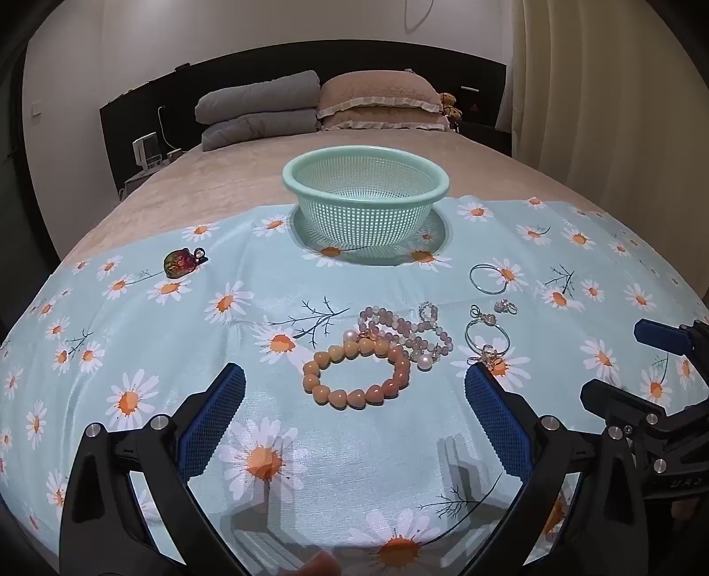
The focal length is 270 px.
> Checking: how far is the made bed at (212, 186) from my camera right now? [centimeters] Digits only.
55.0
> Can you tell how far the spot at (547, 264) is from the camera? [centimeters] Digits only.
28.8
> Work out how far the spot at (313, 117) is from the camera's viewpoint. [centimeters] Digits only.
114.2
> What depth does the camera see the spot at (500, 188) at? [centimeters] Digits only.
49.3
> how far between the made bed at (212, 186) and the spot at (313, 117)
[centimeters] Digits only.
85.4
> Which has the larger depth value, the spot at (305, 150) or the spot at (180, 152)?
spot at (180, 152)
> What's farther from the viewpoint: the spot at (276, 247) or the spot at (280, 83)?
spot at (280, 83)
